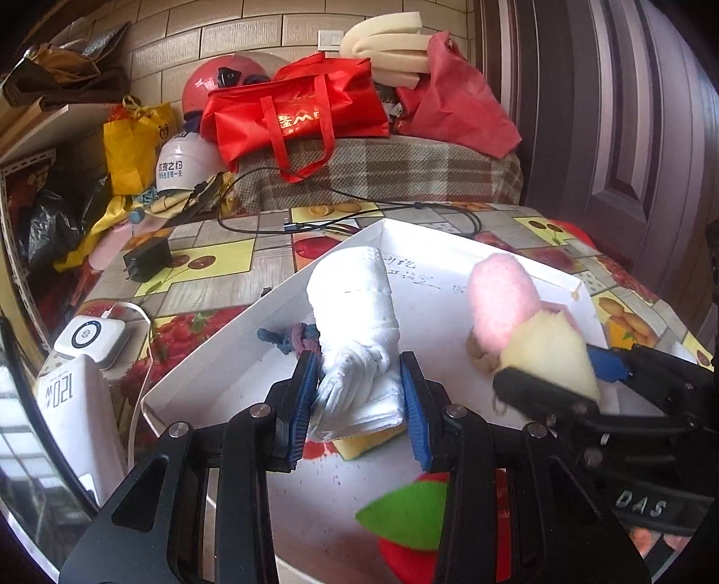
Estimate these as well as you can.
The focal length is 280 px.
What is the direct line distance between the white towel at (360, 396) and the yellow sponge at (353, 447)? Roughly is fine. Use a full sentence.
Taking depth into account, the white towel at (360, 396) and the yellow sponge at (353, 447) are 5 centimeters apart.
What width must the gripper clear to close on the white towel at (360, 396)? Roughly is fine. Use a full sentence.
The white towel at (360, 396) has a width of 3 centimeters.
The white towel at (360, 396) is how far from the camera? Roughly is fine. Use a full sentence.
The camera is separated from the white towel at (360, 396) by 10 centimeters.
Which is more close to camera, the yellow sponge at (353, 447) or the pink plush at (503, 294)? Use a full sentence.
Of the yellow sponge at (353, 447) and the pink plush at (503, 294), nearest the camera position is the yellow sponge.
